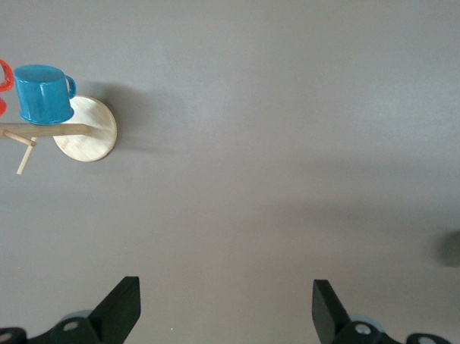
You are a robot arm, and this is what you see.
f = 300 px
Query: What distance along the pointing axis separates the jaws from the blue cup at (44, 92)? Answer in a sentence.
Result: Projected onto the approach axis, the distance from the fingertips to the blue cup at (44, 92) comes to 27.9 centimetres.
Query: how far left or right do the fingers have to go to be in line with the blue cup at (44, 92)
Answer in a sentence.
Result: The sideways correction needed to align the end effector with the blue cup at (44, 92) is 28.5 centimetres to the left.
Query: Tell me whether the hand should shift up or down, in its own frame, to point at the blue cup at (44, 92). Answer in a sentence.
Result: In the tool frame, the vertical direction toward the blue cup at (44, 92) is up.
